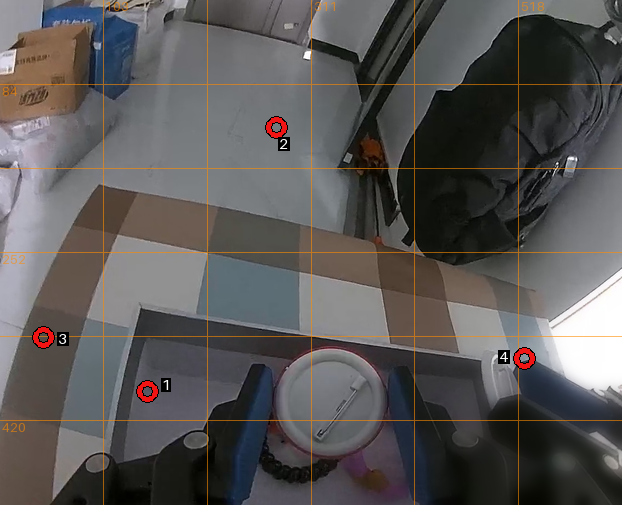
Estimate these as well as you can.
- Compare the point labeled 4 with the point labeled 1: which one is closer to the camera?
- The point labeled 1
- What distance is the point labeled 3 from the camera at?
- 0.139 meters
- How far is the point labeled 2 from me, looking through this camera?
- 1.184 meters
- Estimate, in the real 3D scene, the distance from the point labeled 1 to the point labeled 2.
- 1.166 meters
